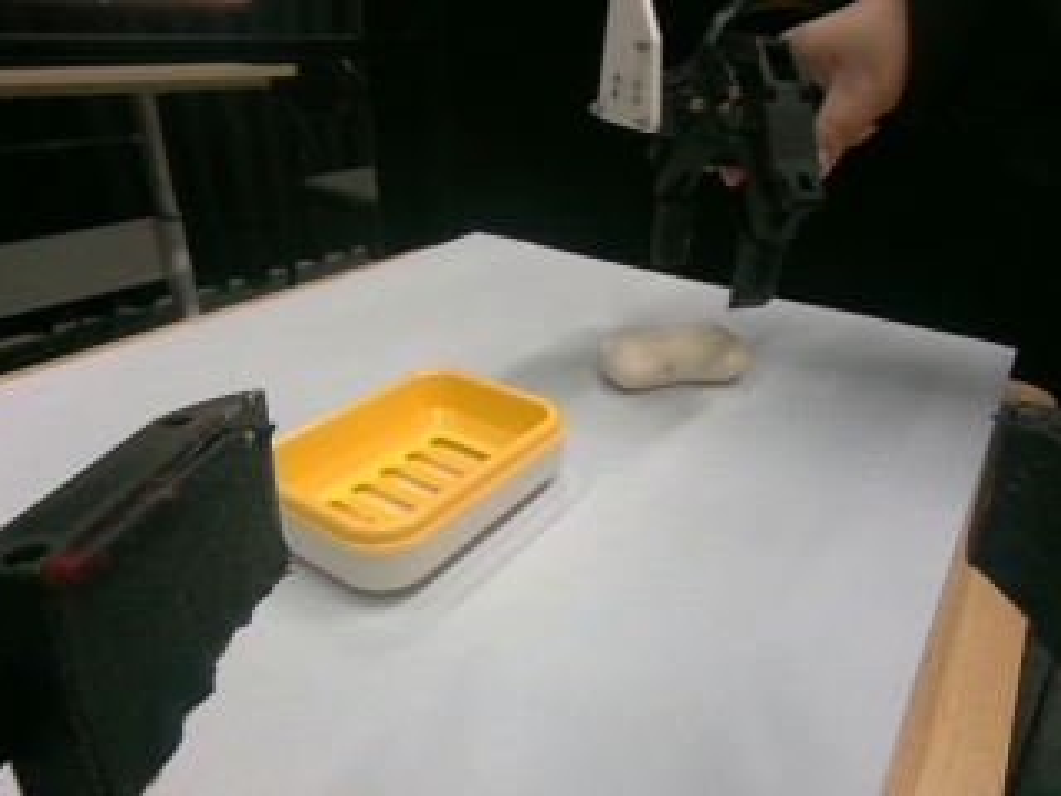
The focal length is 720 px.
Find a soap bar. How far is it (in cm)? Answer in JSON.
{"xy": [687, 356], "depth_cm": 44.3}
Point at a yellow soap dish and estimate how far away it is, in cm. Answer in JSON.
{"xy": [412, 465], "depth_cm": 34.7}
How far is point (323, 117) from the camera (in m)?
2.34
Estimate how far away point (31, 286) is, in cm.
155.8
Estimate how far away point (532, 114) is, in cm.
109.7
